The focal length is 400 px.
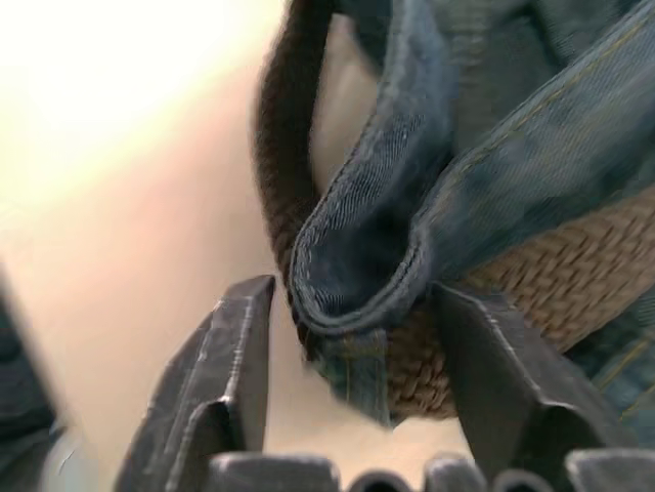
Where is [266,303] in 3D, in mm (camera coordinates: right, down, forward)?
(-13, 13, 84)

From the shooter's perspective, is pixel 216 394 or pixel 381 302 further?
pixel 381 302

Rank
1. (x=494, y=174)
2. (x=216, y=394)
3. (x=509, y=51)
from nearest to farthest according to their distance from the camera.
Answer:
(x=216, y=394) → (x=494, y=174) → (x=509, y=51)

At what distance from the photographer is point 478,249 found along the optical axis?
10.0 centimetres

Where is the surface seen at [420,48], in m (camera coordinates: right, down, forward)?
(0.025, -0.053, 0.111)

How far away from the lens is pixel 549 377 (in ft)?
0.20

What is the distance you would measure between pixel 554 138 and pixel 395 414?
0.08 meters

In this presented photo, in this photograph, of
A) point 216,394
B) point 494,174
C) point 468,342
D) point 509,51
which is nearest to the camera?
point 216,394

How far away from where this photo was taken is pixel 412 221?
91 mm

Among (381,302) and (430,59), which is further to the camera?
(430,59)

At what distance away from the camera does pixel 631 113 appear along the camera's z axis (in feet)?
0.35

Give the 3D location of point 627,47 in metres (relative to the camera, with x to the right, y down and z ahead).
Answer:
(0.075, -0.048, 0.100)

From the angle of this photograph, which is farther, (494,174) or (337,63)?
(337,63)

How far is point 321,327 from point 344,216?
2.8cm

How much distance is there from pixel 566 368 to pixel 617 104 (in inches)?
3.20

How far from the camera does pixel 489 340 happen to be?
7.0 cm

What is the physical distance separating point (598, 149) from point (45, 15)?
0.689 feet

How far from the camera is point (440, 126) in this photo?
11.3 cm

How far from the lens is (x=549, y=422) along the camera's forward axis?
0.06m

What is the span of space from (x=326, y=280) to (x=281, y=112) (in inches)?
2.53

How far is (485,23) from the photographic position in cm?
15.0

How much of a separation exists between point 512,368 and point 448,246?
36 millimetres

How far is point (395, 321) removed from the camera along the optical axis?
0.09 meters
